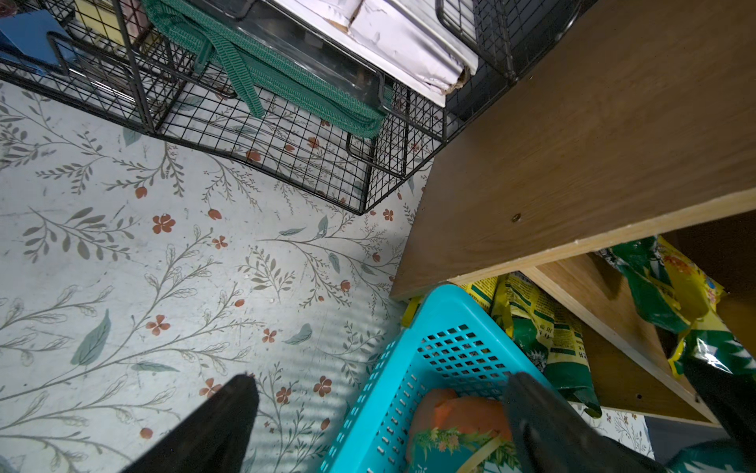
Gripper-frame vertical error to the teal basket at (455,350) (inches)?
down 5.1 inches
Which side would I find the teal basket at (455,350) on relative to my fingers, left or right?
right
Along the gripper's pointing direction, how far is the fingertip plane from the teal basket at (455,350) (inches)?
about 5.1 inches
